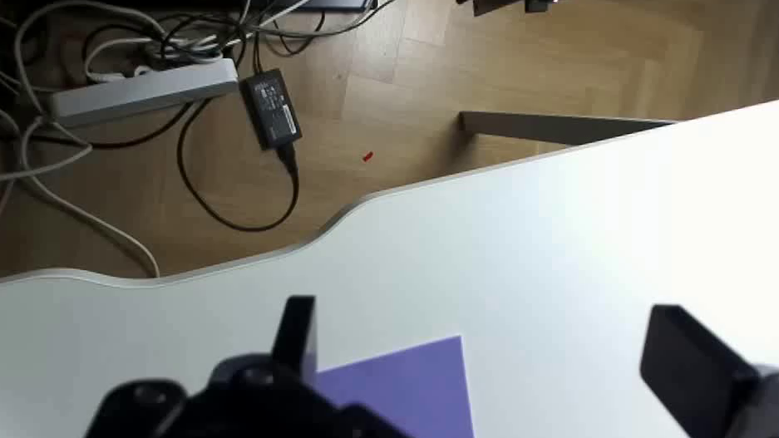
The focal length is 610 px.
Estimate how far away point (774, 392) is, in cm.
11.3
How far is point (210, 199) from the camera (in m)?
1.21
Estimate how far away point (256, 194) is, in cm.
123.4
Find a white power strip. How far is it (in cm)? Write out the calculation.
Pixel: (153, 91)
Edges: (53, 112), (236, 72)
Size in the image = √((236 - 53)² + (112 - 72)²) = 187 px
True size ≈ 29.3 cm
Distance = focal length × true size / size in the image = 610 × 29.3 / 187 = 95.6 cm
